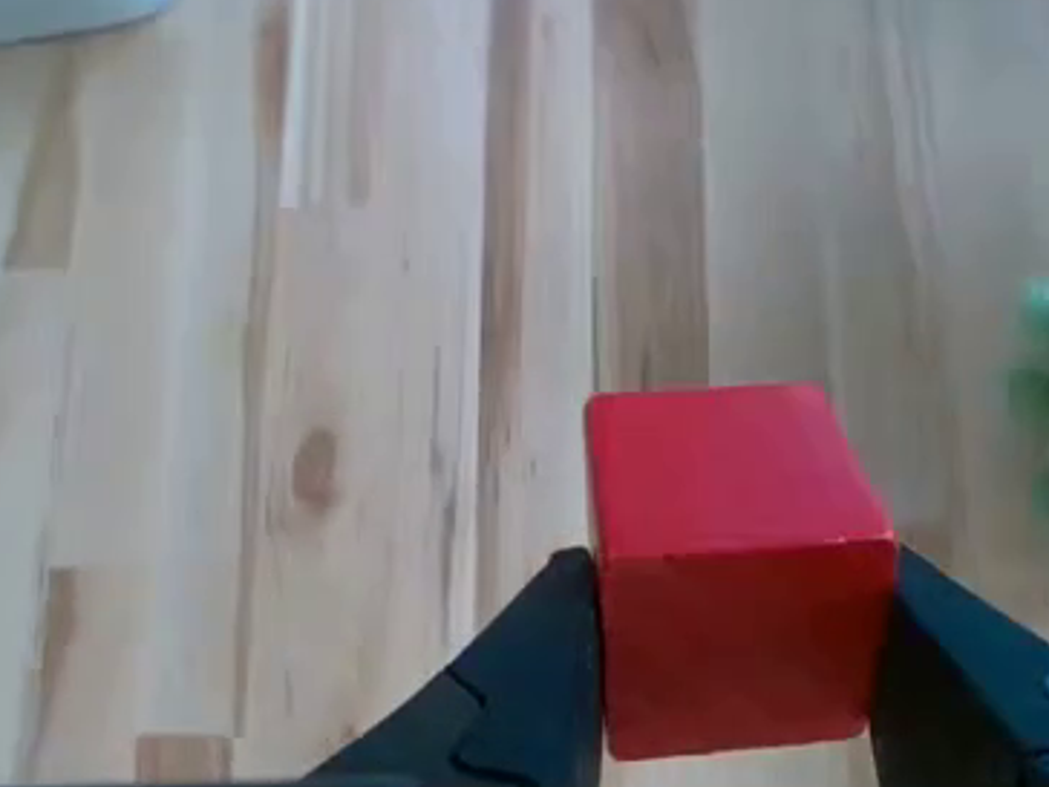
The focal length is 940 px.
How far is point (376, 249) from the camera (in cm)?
37.5
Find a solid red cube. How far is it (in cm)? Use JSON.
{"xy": [747, 552], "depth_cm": 9.1}
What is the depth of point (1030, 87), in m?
0.35
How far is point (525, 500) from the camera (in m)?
0.35
